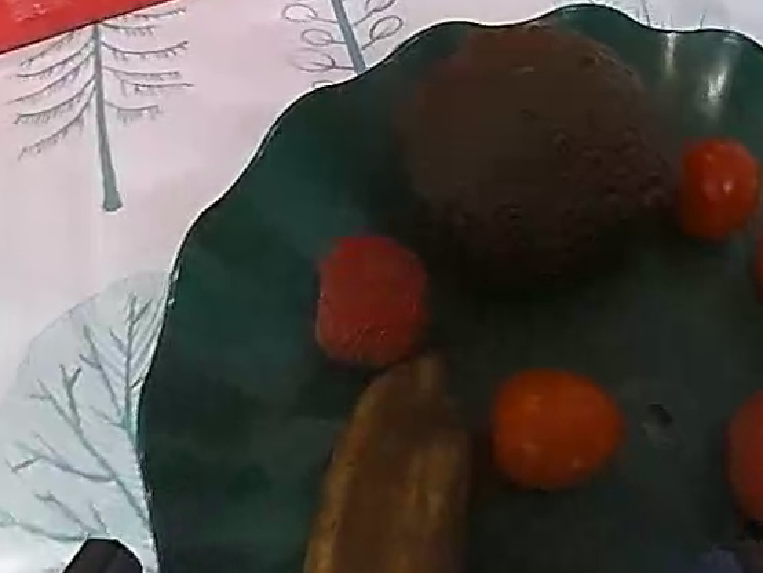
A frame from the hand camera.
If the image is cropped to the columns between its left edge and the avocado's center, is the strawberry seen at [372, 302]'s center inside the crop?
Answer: yes
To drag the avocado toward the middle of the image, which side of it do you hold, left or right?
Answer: left
